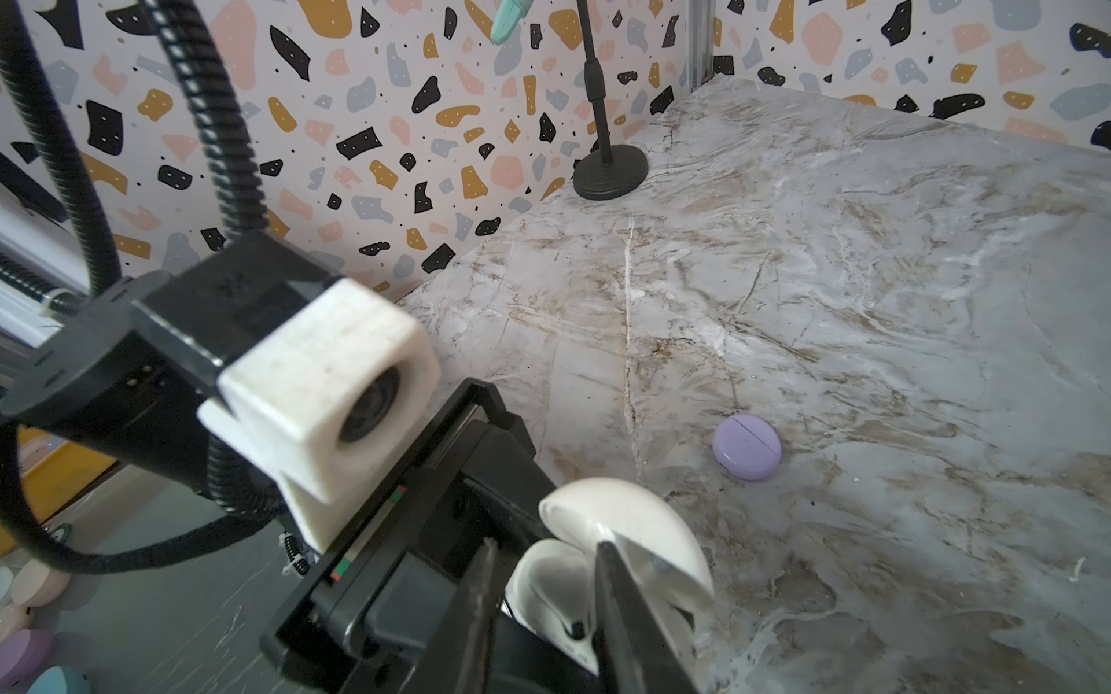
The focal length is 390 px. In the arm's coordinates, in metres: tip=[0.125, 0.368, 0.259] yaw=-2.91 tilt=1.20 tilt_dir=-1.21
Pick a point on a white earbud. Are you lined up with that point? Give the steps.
White earbud: at (569, 620)
Spot straight below the gripper: (555, 576)
Gap right in the image ≈ 0.003 m
Gap up in the image ≈ -0.009 m
Image right, in the arm's axes = (cos(yaw), sin(yaw)) = (cos(-2.91), sin(-2.91)) = (-0.973, -0.230)
Image up, in the arm's axes = (-sin(yaw), cos(yaw)) = (0.230, -0.973)
Move = gap right * image right + gap up * image up = 0.003 * (-0.973, -0.230) + (-0.009) * (0.230, -0.973) = (-0.005, 0.008) m
Goal = tip + move = (0.125, 0.368) + (-0.005, 0.008) = (0.120, 0.376) m
Distance to move = sqrt((-0.005)^2 + 0.008^2) = 0.009 m
Lined up (within 0.02 m)? 0.009 < 0.02, so yes
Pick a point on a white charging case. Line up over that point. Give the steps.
White charging case: at (631, 527)
Spot straight below the gripper: (555, 576)
Gap right in the image ≈ 0.022 m
Gap up in the image ≈ 0.007 m
Image right, in the arm's axes = (cos(yaw), sin(yaw)) = (cos(-2.91), sin(-2.91)) = (-0.973, -0.230)
Image up, in the arm's axes = (-sin(yaw), cos(yaw)) = (0.230, -0.973)
Move = gap right * image right + gap up * image up = 0.022 * (-0.973, -0.230) + 0.007 * (0.230, -0.973) = (-0.020, -0.012) m
Goal = tip + move = (0.125, 0.368) + (-0.020, -0.012) = (0.105, 0.356) m
Distance to move = sqrt((-0.020)^2 + (-0.012)^2) = 0.023 m
Lined up before the move (within 0.02 m)? 0.023 >= 0.02, so no
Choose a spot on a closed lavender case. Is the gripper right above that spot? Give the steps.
Closed lavender case: at (747, 448)
Spot straight below the gripper: (555, 576)
Gap right in the image ≈ 0.102 m
Gap up in the image ≈ 0.118 m
Image right, in the arm's axes = (cos(yaw), sin(yaw)) = (cos(-2.91), sin(-2.91)) = (-0.973, -0.230)
Image up, in the arm's axes = (-sin(yaw), cos(yaw)) = (0.230, -0.973)
Move = gap right * image right + gap up * image up = 0.102 * (-0.973, -0.230) + 0.118 * (0.230, -0.973) = (-0.072, -0.138) m
Goal = tip + move = (0.125, 0.368) + (-0.072, -0.138) = (0.053, 0.230) m
Distance to move = sqrt((-0.072)^2 + (-0.138)^2) = 0.156 m
Lined up (within 0.02 m)? 0.156 >= 0.02, so no
